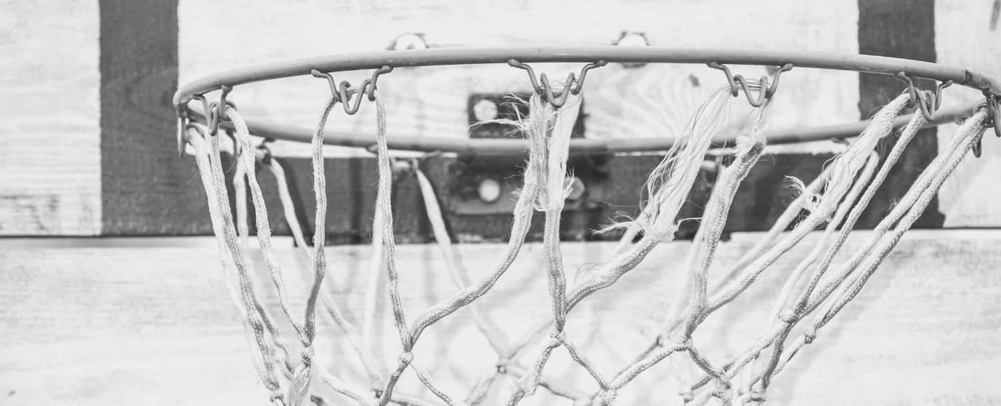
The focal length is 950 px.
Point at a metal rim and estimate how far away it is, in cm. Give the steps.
Position in the image: (574, 146)
Edges: (202, 122), (971, 110)
Apparent size = sqrt((971 - 202)^2 + (122 - 110)^2) = 769 px
Real size: about 46.2 cm
Depth = focal length * real size / apparent size = 950 * 46.2 / 769 = 57.1 cm
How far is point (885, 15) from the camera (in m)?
0.588
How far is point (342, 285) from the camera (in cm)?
58.9
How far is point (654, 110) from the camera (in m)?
0.591
